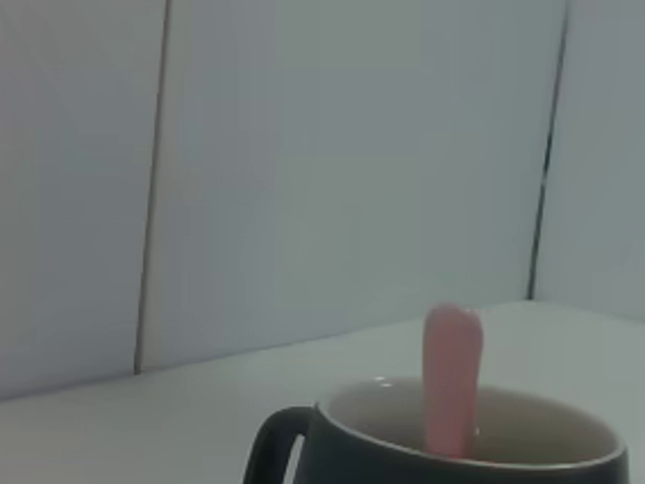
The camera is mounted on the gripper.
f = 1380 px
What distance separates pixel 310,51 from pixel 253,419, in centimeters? 21.4 cm
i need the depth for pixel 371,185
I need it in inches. 32.0 in
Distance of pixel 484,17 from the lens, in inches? 34.1 in
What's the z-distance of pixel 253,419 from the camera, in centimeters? 64.0 cm
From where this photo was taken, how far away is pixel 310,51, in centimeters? 74.4 cm
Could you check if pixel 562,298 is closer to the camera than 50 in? yes
